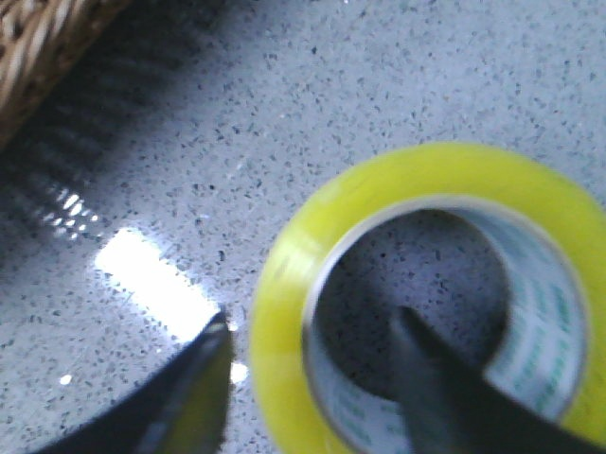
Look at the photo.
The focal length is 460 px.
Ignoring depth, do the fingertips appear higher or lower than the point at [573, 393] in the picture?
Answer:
higher
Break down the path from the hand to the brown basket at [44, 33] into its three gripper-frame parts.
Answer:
left: 75 mm, then up: 73 mm, then forward: 46 mm
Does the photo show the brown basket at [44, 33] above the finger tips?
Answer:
yes
